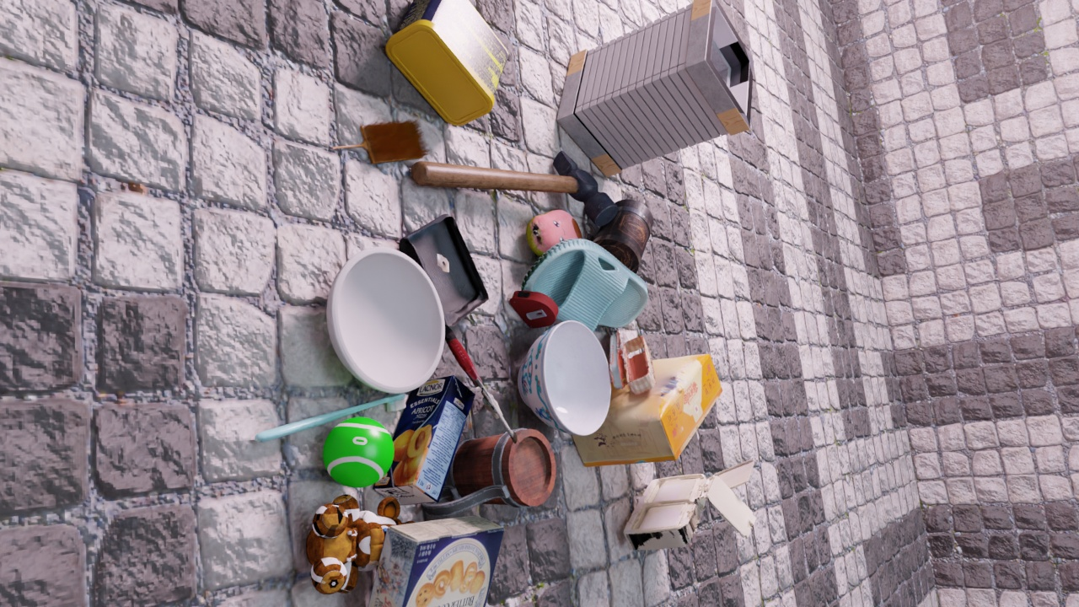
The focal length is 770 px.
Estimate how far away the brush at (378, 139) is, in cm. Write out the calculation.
Opposite edges: (330, 148), (422, 137)
Physical span parallel to the image plane ≈ 10.3 cm
Apparent span = √((422 - 330)² + (148 - 137)²) = 93 px
Distance = focal length × physical span / apparent span = 770 × 10.3 / 93 = 85.3 cm
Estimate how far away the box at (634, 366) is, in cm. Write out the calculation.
Opposite edges: (626, 328), (634, 394)
Physical span parallel to the image plane ≈ 9.4 cm
Apparent span = √((634 - 626)² + (394 - 328)²) = 66 px
Distance = focal length × physical span / apparent span = 770 × 9.4 / 66 = 109.7 cm
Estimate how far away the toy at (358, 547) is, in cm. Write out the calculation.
Opposite edges: (348, 494), (348, 592)
Physical span parallel to the image plane ≈ 9.0 cm
Apparent span = 592 - 494 = 98 px
Distance = focal length × physical span / apparent span = 770 × 9.0 / 98 = 70.7 cm
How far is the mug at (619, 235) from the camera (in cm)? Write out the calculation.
Opposite edges: (644, 205), (612, 255)
Physical span parallel to the image plane ≈ 9.0 cm
Apparent span = √((644 - 612)² + (255 - 205)²) = 59 px
Distance = focal length × physical span / apparent span = 770 × 9.0 / 59 = 117.5 cm
